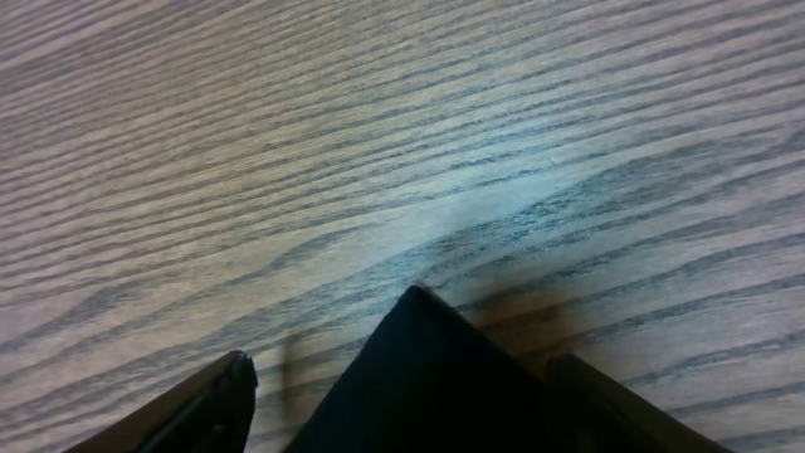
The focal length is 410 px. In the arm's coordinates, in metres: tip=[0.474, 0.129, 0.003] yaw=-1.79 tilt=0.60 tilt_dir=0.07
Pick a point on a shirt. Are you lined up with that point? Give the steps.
Shirt: at (421, 379)
Where the gripper would land if lowered straight down: (404, 368)
Error right in the picture: about 0.005 m
Error up in the picture: about -0.003 m
Picture right, in the arm's axes = (cos(yaw), sin(yaw)) = (cos(-1.79), sin(-1.79)) = (-0.217, -0.976)
Picture up, in the arm's axes = (-sin(yaw), cos(yaw)) = (0.976, -0.217)
Move = error right * picture right + error up * picture up = 0.005 * (-0.217, -0.976) + (-0.003) * (0.976, -0.217) = (-0.004, -0.004) m
New position = tip + move = (0.474, 0.129) + (-0.004, -0.004) = (0.470, 0.125) m
Length of the move = sqrt((-0.004)^2 + (-0.004)^2) = 0.006 m
Lined up (within 0.02 m)? 0.006 < 0.02, so yes
